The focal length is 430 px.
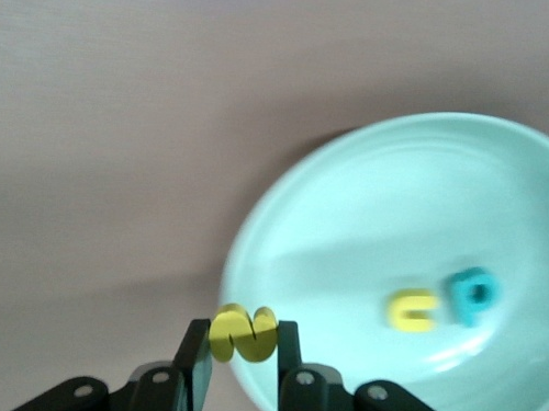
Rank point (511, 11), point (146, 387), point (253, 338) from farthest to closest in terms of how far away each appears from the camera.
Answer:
point (511, 11)
point (253, 338)
point (146, 387)

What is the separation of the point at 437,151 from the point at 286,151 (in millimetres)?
74

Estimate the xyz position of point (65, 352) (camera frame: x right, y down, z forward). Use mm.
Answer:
(-121, 85, 247)

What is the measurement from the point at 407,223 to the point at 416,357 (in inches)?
3.33

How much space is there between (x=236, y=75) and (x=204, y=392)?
137 mm

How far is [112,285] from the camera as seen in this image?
0.768ft

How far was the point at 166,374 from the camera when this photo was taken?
12.0cm

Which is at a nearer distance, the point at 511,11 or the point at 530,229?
the point at 511,11

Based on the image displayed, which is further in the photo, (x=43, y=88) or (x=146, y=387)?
(x=43, y=88)

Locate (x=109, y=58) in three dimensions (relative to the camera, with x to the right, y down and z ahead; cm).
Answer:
(-7.7, -6.9, 19.6)

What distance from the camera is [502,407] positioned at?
244mm

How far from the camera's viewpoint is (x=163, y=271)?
0.761 feet

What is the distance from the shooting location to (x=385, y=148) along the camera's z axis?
20.4 cm

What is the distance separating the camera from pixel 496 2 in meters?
0.191

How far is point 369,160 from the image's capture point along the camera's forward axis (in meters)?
0.207

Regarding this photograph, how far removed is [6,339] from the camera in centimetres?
24.4

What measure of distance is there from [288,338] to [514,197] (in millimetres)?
146

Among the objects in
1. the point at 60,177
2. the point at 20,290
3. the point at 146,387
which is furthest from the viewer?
the point at 20,290

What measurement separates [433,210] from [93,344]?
0.203m

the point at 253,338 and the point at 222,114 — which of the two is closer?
the point at 253,338

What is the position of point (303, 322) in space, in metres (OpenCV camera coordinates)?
(0.016, 0.065, 0.237)

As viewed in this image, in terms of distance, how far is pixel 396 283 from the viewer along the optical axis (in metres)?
0.232

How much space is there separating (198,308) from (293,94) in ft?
0.420
